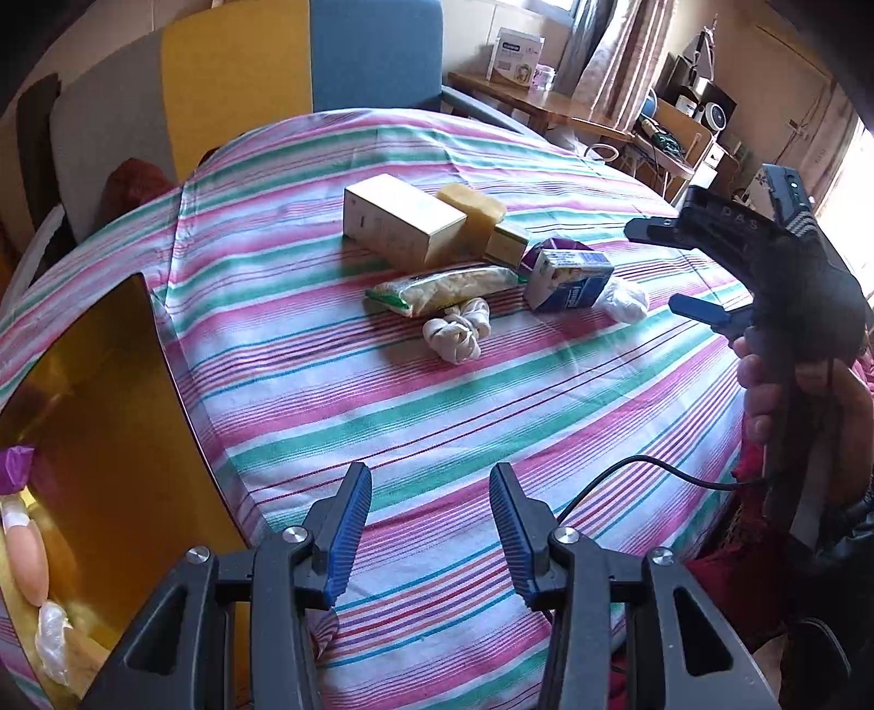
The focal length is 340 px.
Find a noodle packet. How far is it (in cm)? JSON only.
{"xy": [444, 287], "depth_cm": 22.7}
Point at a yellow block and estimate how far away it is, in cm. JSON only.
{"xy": [472, 204], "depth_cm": 25.9}
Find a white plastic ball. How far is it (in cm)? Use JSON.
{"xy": [623, 302], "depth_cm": 26.4}
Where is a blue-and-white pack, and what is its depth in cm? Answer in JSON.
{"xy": [570, 277], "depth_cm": 24.4}
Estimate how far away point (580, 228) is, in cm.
37.0
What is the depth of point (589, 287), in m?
0.26
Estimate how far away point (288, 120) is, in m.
0.35
